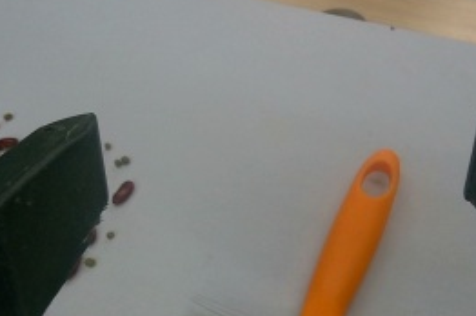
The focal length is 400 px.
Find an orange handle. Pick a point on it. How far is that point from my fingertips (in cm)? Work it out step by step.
Where the fingertips would meet: pixel (288, 155), depth ≈ 11.2 cm
Orange handle: pixel (355, 233), depth ≈ 19.9 cm
Forward = object depth − fingertip depth = 19.9 − 11.2 = 8.7 cm
Right of the fingertips ≈ 4.0 cm
Down from the fingertips ≈ 4.5 cm
Total distance = √(forward² + right² + down²) = √(8.7² + 4.0² + 4.5²) = 10.6 cm
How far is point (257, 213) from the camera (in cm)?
22.6
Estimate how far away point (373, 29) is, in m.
0.330
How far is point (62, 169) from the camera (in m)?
0.073
